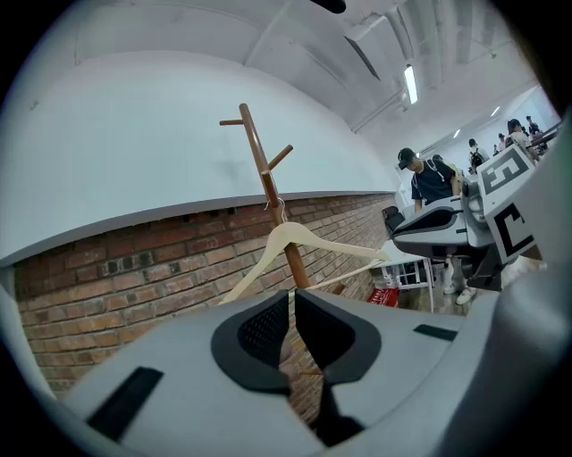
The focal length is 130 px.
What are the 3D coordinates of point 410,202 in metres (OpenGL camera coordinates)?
(4.016, 0.796, -3.460)

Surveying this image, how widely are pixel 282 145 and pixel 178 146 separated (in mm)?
527

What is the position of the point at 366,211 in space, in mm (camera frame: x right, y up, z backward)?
(937, 172, -1454)

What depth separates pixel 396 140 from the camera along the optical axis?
2877mm

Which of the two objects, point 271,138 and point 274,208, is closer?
point 274,208

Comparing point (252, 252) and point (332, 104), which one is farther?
point (332, 104)

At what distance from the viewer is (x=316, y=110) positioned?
1384 millimetres

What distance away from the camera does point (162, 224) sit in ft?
1.316

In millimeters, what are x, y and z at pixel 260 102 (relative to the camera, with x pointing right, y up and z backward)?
(-191, 889, -748)

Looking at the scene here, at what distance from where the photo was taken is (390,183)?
8.346ft

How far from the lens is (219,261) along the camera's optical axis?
1.586ft

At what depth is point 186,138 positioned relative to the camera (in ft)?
1.293

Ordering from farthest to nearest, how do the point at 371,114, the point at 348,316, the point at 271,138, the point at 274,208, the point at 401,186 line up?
the point at 401,186, the point at 371,114, the point at 271,138, the point at 274,208, the point at 348,316

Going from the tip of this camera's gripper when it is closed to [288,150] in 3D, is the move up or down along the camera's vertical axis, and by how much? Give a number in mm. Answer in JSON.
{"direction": "up", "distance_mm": 265}

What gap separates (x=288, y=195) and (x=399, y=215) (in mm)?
2103

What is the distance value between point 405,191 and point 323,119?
4.086 meters

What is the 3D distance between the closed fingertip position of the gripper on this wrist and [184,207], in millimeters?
445

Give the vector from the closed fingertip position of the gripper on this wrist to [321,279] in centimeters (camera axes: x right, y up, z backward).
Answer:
(18.7, -25.4, -62.2)

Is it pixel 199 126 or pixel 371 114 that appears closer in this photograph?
pixel 199 126

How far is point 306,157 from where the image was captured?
2.589 ft

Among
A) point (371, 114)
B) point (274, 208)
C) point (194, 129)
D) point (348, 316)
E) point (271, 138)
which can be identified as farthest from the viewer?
point (371, 114)

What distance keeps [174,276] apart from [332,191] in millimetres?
940

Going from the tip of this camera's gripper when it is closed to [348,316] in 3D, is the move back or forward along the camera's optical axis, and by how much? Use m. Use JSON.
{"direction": "back", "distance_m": 0.045}

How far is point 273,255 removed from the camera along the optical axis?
282mm

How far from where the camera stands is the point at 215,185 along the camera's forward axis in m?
0.421

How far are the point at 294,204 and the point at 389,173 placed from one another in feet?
12.829

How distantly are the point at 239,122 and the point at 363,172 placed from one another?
152.4cm
